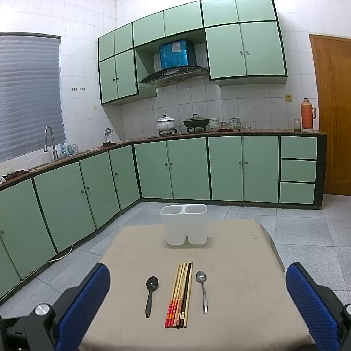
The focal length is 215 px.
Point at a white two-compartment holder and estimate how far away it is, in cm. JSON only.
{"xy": [185, 223], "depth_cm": 71.0}
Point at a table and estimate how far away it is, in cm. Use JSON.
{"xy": [232, 243], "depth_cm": 72.0}
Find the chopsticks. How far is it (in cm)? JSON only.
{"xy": [179, 293], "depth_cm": 51.7}
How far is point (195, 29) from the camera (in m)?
1.727
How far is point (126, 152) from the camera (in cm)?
237.1
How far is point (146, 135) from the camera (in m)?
2.928
